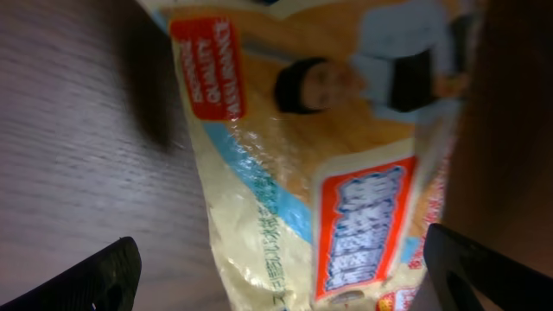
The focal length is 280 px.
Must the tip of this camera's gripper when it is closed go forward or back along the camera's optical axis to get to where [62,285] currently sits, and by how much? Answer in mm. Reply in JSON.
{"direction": "back", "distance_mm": 30}

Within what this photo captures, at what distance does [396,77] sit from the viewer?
9.1cm

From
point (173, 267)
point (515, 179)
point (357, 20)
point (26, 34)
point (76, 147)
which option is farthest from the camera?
point (515, 179)

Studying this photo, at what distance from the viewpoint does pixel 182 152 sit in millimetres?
138

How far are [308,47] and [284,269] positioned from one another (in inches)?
3.57

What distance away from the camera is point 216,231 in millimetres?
118

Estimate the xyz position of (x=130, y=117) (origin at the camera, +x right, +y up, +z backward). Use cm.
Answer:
(-6.4, 1.7, -12.5)

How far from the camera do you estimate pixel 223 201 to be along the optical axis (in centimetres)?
11.0

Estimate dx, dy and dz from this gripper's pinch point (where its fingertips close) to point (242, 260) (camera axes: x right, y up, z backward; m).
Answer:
(-0.014, -0.012, -0.028)

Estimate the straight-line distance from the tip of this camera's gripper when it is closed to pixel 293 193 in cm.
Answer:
2.3

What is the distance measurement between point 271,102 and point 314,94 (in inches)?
0.52

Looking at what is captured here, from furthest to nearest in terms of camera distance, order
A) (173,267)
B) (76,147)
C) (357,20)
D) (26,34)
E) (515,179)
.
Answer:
(515,179), (173,267), (76,147), (26,34), (357,20)

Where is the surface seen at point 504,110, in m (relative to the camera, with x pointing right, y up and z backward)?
(0.144, 0.028, -0.173)

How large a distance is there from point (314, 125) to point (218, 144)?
1.30 inches

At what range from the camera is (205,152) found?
9.9 centimetres

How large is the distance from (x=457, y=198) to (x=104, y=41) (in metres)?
0.231

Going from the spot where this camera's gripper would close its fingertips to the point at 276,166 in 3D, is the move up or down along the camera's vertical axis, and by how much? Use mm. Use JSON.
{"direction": "up", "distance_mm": 31}

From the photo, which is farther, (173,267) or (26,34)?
(173,267)

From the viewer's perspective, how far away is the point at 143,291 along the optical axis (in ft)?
0.565

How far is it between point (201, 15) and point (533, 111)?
0.706 ft

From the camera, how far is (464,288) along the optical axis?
0.081 meters

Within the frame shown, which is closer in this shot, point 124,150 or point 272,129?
point 272,129

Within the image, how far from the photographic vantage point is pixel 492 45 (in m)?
0.150

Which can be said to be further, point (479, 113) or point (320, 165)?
point (479, 113)

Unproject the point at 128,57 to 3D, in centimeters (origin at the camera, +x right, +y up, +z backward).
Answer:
(-6.0, 4.0, -11.4)

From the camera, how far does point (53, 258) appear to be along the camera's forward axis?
147 mm

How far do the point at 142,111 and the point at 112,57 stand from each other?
0.024 m
